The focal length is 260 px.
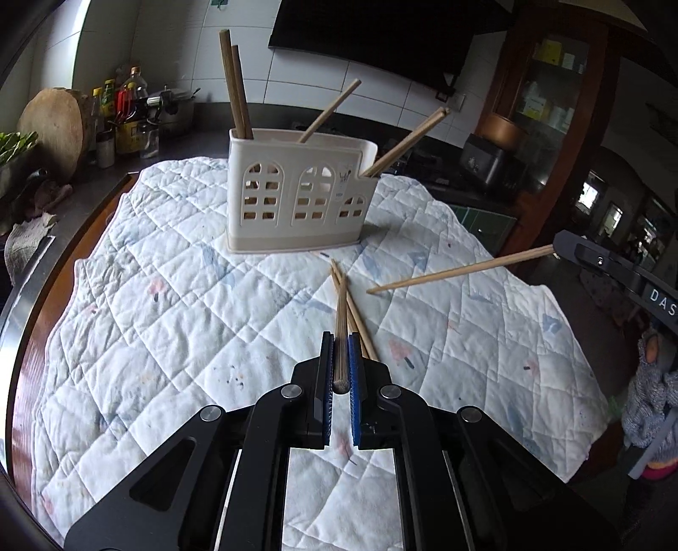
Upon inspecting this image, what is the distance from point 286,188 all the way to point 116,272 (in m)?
0.23

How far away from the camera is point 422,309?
0.32 m

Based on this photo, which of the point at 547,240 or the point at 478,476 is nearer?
the point at 478,476

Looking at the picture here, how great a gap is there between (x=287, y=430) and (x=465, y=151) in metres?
1.34

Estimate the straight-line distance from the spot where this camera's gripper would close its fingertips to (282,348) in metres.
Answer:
0.12

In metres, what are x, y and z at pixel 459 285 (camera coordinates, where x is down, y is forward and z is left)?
(0.018, 0.378, -0.183)

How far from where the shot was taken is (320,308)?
0.28 m

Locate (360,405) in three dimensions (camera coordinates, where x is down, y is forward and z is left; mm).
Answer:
(41, 73, -6)

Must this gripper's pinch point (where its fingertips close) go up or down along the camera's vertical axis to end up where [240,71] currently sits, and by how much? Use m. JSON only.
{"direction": "up", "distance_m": 0.203}

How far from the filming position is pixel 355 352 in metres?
0.10

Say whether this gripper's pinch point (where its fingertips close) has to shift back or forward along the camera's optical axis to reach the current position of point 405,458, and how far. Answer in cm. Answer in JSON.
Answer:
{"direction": "back", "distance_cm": 7.9}

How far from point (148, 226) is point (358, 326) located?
33.4 centimetres

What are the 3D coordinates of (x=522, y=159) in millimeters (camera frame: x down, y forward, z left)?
(-627, 1081, -988)

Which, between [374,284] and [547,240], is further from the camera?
[547,240]

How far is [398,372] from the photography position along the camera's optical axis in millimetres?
236

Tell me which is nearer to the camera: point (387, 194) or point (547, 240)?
point (387, 194)

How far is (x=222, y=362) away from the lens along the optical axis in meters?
0.20

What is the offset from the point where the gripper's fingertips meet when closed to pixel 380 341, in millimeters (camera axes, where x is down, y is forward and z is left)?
(35, 131, -40)

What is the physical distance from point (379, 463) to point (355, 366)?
0.455ft

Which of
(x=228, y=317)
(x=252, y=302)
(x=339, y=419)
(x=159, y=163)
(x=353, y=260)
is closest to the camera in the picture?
(x=339, y=419)

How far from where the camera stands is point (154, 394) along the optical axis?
15.7 cm

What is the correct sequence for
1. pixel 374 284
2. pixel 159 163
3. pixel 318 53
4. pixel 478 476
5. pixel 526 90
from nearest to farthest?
pixel 478 476, pixel 374 284, pixel 159 163, pixel 318 53, pixel 526 90

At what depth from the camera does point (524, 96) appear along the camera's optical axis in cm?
92.8

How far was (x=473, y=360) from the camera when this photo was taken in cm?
26.8

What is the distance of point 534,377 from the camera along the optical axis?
0.26 meters

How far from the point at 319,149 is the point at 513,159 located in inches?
43.20

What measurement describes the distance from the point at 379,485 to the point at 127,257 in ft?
1.21
